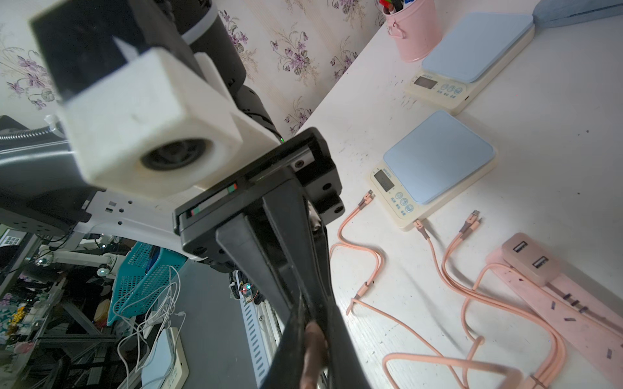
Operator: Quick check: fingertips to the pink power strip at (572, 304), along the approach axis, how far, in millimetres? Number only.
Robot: 85
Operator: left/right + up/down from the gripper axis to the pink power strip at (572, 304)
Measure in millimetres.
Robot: 252 right, 98 down
